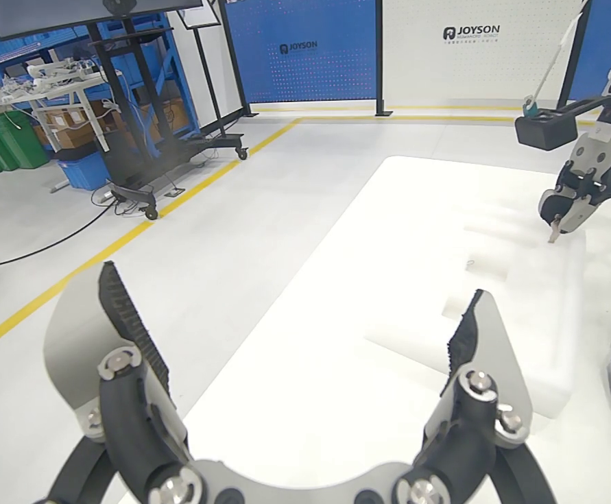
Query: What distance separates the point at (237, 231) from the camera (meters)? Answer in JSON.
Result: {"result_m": 1.77}
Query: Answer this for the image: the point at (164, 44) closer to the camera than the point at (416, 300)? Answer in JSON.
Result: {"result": false}
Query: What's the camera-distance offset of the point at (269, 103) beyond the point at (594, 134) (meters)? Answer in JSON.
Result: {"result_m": 3.41}
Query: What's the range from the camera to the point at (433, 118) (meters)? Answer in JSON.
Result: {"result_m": 2.90}
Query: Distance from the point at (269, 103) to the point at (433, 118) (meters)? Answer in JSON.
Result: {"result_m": 1.84}
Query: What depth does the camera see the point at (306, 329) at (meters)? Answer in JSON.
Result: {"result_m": 0.40}
